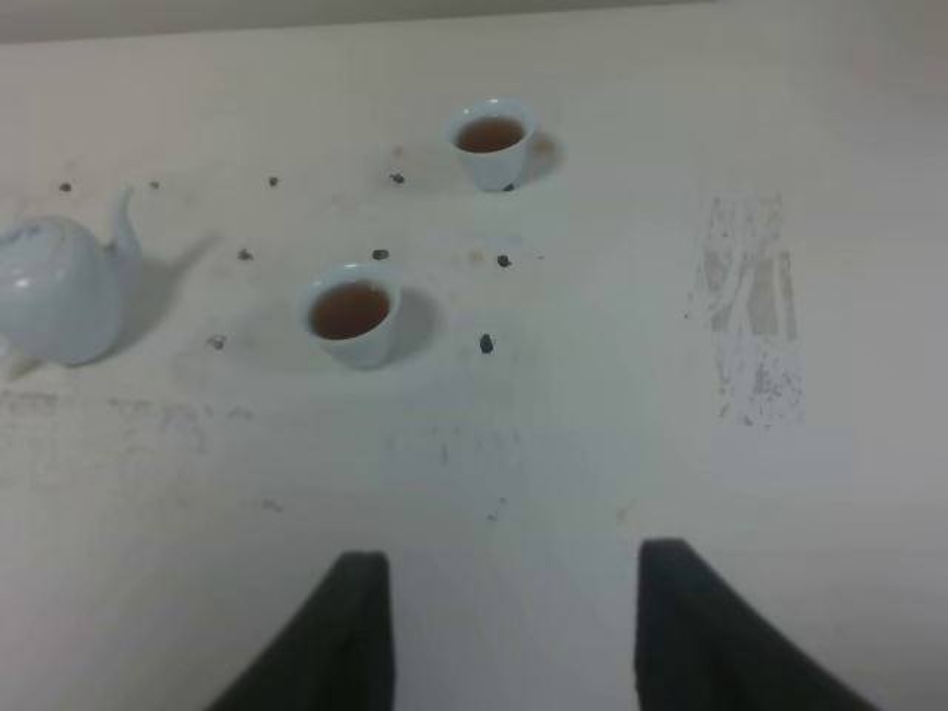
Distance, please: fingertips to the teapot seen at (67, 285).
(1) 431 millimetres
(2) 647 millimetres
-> (1)
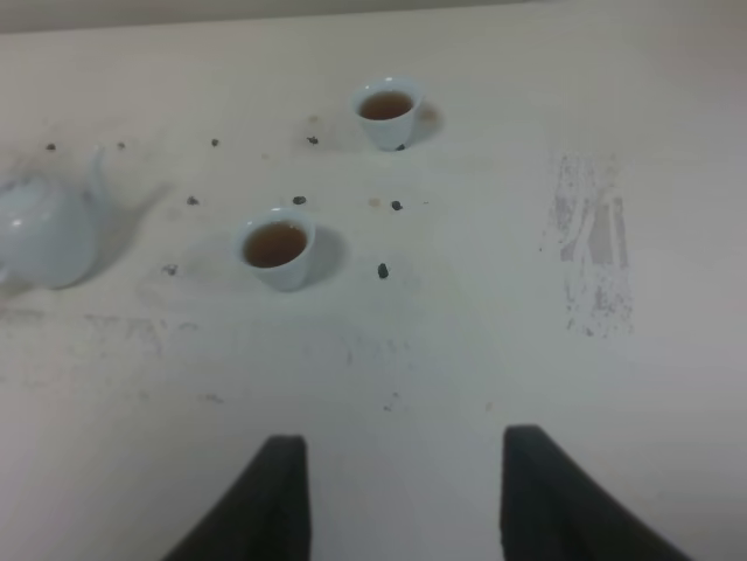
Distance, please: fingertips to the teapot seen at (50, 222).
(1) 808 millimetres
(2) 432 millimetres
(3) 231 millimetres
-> (2)
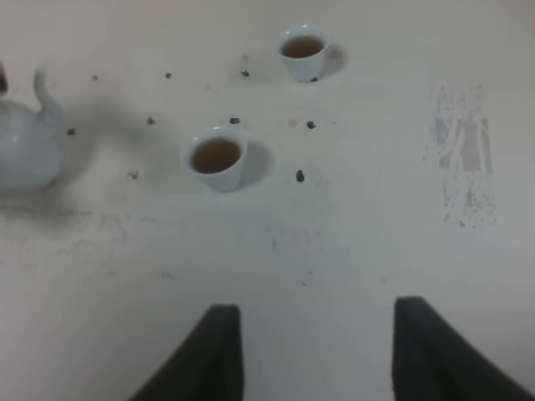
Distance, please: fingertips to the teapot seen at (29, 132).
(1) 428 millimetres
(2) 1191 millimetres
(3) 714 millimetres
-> (1)
